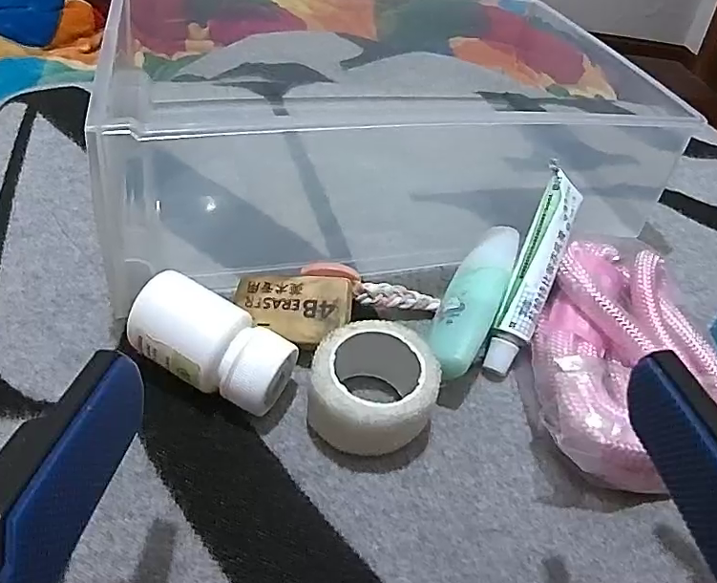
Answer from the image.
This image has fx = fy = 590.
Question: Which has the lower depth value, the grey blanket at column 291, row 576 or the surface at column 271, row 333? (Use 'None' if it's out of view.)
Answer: The grey blanket at column 291, row 576.

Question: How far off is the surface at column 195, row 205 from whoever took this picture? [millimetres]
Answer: 181 mm.

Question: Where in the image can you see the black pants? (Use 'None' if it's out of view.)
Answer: None

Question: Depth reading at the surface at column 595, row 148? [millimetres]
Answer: 218 mm.

